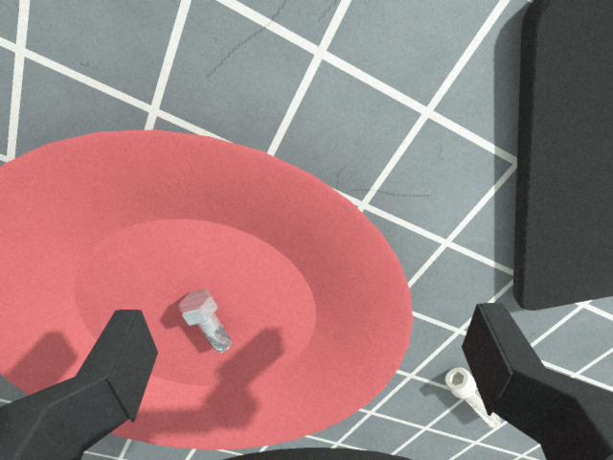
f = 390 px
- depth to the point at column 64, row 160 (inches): 5.5
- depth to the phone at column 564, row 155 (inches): 6.0
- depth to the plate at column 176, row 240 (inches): 7.0
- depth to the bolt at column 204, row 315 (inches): 7.3
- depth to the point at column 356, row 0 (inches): 5.0
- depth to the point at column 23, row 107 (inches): 5.8
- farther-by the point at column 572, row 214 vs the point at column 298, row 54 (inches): 1.2
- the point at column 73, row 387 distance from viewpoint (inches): 3.7
